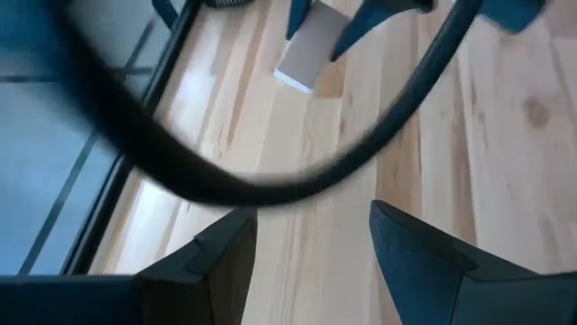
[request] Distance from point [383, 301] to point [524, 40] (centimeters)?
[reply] Roughly 32.9 cm
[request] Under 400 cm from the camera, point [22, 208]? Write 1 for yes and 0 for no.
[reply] 1
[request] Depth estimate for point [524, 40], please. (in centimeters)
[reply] Roughly 32.8 cm
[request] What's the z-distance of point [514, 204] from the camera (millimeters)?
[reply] Roughly 257 mm
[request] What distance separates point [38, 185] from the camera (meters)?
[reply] Roughly 1.664 m
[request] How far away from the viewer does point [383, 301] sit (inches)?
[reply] Roughly 9.8 in
